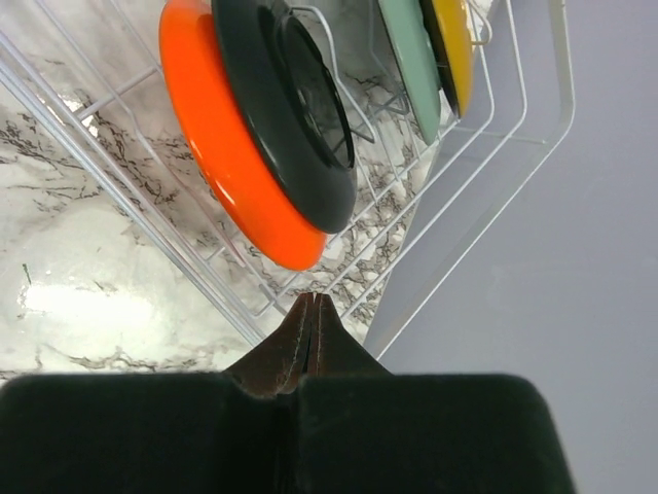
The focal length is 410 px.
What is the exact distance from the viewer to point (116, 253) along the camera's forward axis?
252mm

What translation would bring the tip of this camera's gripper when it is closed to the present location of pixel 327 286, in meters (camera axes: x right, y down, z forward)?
(0.002, 0.014, 0.211)

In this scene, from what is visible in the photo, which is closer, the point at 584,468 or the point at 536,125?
the point at 584,468

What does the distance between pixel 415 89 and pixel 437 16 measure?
36mm

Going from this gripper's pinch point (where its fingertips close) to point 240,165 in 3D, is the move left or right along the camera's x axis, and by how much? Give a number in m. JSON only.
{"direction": "left", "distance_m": 0.032}

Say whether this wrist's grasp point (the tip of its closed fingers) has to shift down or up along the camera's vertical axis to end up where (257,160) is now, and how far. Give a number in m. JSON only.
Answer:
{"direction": "up", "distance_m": 0.058}

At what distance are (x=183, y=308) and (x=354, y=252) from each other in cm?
15.9

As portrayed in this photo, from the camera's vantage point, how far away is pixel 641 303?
0.962ft

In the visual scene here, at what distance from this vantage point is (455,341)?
0.389 m

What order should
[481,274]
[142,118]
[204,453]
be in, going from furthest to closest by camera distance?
[481,274], [142,118], [204,453]

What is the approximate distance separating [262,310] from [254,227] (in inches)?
6.01

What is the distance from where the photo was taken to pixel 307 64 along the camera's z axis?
21.3 centimetres

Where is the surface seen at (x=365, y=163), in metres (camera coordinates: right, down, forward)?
(0.030, -0.076, 0.358)

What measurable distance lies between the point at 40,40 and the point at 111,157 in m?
0.065

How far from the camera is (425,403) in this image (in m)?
0.033

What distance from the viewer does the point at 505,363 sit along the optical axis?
1.150ft

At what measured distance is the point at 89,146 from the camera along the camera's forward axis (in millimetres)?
228

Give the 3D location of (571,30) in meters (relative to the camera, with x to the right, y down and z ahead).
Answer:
(0.235, -0.215, 0.392)

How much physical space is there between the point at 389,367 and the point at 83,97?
361 mm

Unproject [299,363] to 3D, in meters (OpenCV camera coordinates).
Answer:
(-0.007, 0.024, 0.085)

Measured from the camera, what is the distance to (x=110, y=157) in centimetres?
23.2

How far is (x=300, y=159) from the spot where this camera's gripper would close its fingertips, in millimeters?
71

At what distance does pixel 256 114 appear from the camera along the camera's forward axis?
167 millimetres

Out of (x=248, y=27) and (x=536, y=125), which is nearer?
(x=248, y=27)

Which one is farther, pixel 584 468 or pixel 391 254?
pixel 391 254

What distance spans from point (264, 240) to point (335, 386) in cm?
15.7

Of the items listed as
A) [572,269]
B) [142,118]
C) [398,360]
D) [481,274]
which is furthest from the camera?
[398,360]
